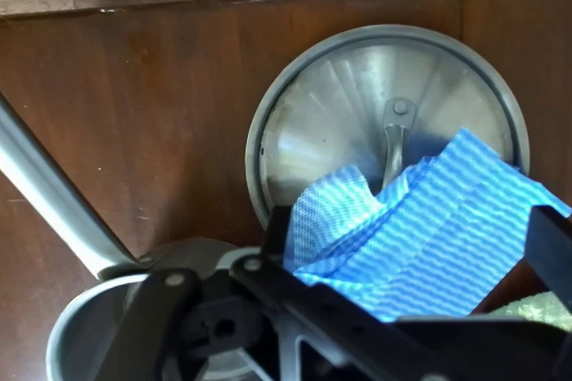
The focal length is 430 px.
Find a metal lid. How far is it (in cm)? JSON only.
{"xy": [389, 75], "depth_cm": 28.3}
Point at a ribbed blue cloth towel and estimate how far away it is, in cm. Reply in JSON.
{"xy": [415, 247], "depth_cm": 23.9}
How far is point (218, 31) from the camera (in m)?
0.289
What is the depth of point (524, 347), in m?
0.087
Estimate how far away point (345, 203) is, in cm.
23.0
